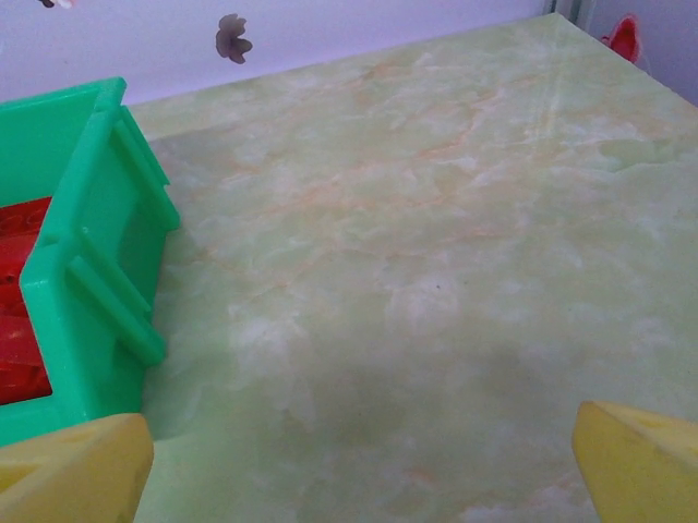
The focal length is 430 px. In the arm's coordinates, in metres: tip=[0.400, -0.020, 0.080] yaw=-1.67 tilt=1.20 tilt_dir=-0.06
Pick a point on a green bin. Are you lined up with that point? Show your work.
Green bin: pixel (93, 283)
Going straight down, the gripper lands at: (386, 509)
Error right in the image ≈ -0.090 m
Error up in the image ≈ 0.056 m
Image right, in the arm's axes = (cos(yaw), sin(yaw)) = (cos(-1.67), sin(-1.67)) = (-0.099, -0.995)
Image up, in the arm's axes = (-sin(yaw), cos(yaw)) = (0.995, -0.099)
Move = error right * image right + error up * image up = -0.090 * (-0.099, -0.995) + 0.056 * (0.995, -0.099) = (0.065, 0.084) m
New position = tip + move = (0.400, -0.020) + (0.065, 0.084) = (0.465, 0.064) m
Length of the move = sqrt(0.065^2 + 0.084^2) = 0.106 m
Lined up (within 0.02 m)? 0.106 >= 0.02, so no
